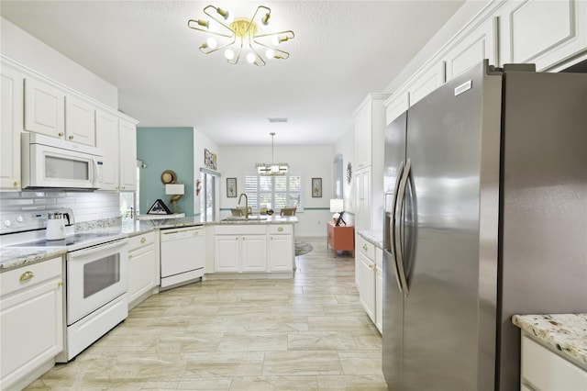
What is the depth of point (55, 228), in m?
2.377
